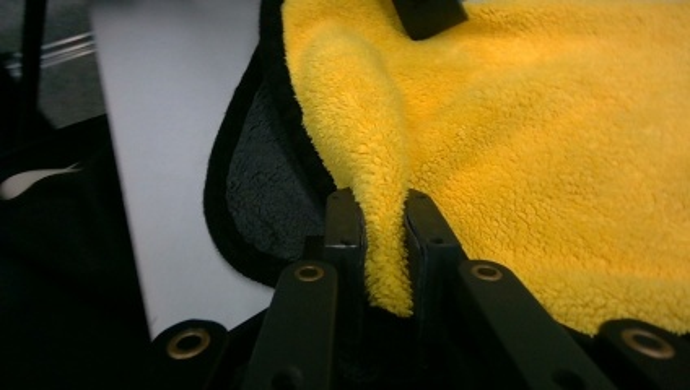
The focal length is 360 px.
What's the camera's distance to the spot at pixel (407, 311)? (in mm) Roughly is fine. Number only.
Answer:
89
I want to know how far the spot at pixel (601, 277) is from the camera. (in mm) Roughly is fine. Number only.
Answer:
96
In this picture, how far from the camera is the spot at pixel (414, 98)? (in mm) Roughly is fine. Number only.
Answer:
160
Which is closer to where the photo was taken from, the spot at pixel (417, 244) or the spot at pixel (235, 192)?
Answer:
spot at pixel (417, 244)
